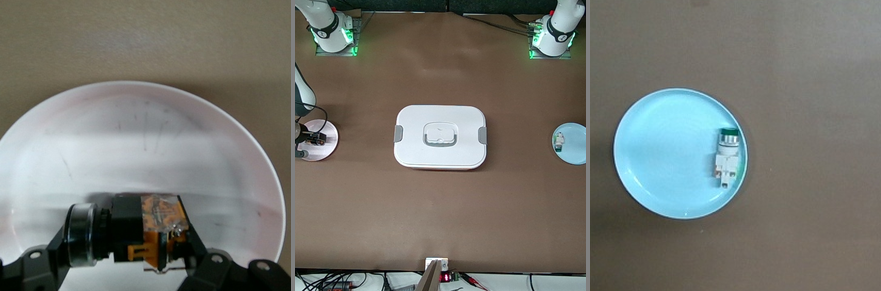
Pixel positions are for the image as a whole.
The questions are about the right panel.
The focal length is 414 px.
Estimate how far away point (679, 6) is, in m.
0.537
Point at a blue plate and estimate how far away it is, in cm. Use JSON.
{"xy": [656, 158], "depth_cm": 58.7}
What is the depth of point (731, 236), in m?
0.624
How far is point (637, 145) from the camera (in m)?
0.581
